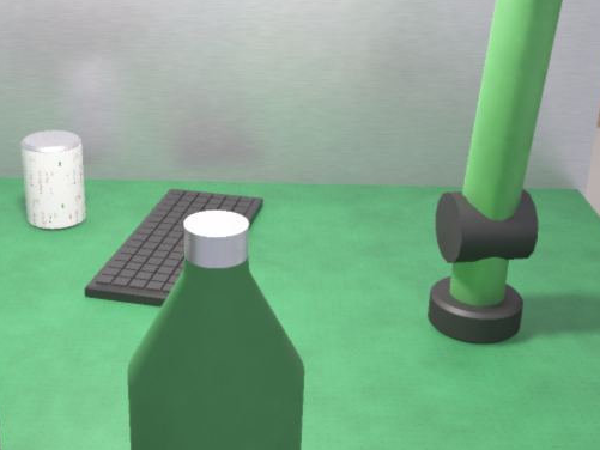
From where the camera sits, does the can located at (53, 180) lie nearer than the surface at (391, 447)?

no

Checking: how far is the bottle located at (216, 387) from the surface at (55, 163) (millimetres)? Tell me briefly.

I'd say 763 mm.

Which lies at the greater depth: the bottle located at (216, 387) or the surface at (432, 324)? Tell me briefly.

I'd go with the surface at (432, 324).

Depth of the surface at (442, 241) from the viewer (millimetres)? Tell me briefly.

Roughly 964 mm.

